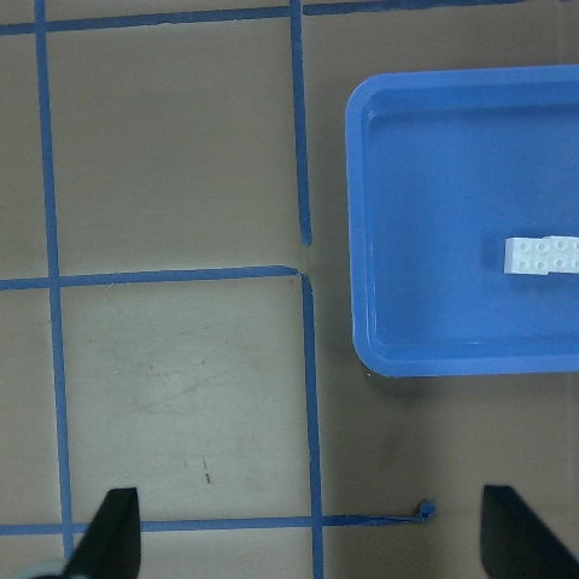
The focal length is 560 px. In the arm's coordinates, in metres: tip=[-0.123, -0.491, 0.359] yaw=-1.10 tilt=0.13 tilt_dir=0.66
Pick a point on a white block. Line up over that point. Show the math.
White block: at (525, 252)
Going straight down, the gripper lands at: (296, 356)
Offset right in the image ≈ 0.205 m
Offset up in the image ≈ 0.091 m
Image right, in the arm's axes = (cos(yaw), sin(yaw)) = (cos(-1.10), sin(-1.10)) = (0.454, -0.891)
Image up, in the arm's axes = (-sin(yaw), cos(yaw)) = (0.891, 0.454)
Move = offset right × image right + offset up × image up = 0.205 × (0.454, -0.891) + 0.091 × (0.891, 0.454) = (0.174, -0.141) m
Target = tip + move = (-0.123, -0.491) + (0.174, -0.141) = (0.051, -0.632) m
Distance to move = √(0.174² + (-0.141)²) = 0.224 m
Lined up already (within 0.02 m)? 0.224 ≥ 0.02, so no
